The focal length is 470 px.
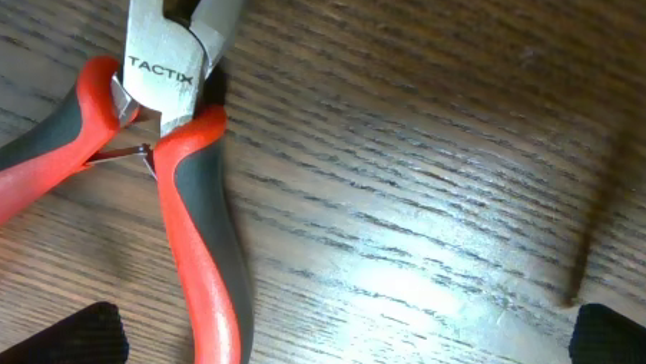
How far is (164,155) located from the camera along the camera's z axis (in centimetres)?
7.9

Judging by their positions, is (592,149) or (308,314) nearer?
(592,149)

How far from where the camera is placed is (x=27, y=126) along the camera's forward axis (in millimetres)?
92

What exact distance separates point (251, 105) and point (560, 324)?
8.5 centimetres

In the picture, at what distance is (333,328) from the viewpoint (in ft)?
0.364

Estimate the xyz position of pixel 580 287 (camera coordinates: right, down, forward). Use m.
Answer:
(0.056, 0.023, 0.100)

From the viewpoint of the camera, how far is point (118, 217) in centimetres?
10.1

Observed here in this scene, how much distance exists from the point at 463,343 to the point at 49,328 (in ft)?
0.280

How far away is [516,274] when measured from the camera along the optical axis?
3.92 inches

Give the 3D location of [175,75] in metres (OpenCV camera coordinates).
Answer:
(-0.023, -0.017, 0.074)

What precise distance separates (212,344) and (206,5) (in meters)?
0.067

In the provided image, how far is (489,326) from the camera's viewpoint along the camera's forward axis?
0.107 metres

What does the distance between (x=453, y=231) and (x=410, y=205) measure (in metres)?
0.011

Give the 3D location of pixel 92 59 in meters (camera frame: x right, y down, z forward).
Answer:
(-0.038, -0.020, 0.077)

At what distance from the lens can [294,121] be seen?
0.087 metres

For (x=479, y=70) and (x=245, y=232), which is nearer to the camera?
(x=479, y=70)

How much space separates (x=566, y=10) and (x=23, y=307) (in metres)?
0.133

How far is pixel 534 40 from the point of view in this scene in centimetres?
7.6

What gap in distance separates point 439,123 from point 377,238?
28mm

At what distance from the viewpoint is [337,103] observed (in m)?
0.085
